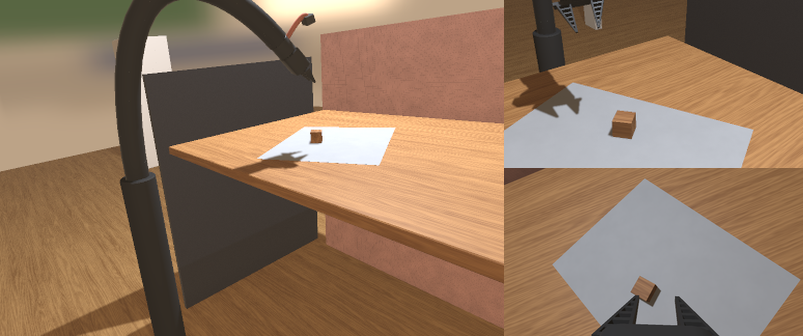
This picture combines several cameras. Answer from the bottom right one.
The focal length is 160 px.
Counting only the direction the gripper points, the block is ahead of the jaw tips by 15 centimeters.
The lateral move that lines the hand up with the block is 3 centimeters to the left.
